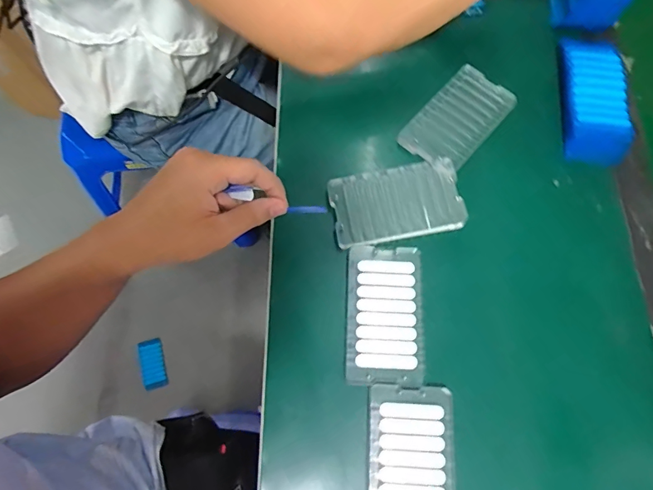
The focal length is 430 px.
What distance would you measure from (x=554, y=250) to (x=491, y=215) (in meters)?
0.07

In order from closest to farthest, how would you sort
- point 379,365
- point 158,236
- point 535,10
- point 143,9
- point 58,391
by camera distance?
point 158,236
point 379,365
point 143,9
point 535,10
point 58,391

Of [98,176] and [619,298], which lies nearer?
[619,298]

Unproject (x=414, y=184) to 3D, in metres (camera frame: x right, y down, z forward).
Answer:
(0.084, -0.058, 0.416)

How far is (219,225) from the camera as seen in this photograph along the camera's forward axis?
1.083 ft

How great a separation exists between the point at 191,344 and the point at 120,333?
173 millimetres

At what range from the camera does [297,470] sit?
355mm

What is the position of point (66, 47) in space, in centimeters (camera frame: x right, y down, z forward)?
(-31.2, -23.7, 52.1)

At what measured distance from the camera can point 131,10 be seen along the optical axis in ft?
1.51

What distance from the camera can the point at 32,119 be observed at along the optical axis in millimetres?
1041

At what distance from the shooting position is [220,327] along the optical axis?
3.690 feet

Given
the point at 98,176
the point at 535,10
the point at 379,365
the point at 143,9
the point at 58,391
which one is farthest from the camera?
the point at 58,391

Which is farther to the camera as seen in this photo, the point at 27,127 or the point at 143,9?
the point at 27,127

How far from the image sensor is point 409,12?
39.2cm

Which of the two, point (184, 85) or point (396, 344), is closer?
point (396, 344)

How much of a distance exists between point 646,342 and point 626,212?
12.9cm

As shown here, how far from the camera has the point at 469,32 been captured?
53.0 centimetres

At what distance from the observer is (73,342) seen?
394 mm

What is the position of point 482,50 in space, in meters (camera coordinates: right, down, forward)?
(0.201, -0.251, 0.559)

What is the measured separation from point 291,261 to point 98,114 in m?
0.40

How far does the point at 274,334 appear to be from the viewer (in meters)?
0.38

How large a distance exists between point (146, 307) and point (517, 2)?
3.242 ft

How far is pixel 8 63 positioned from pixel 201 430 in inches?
33.53
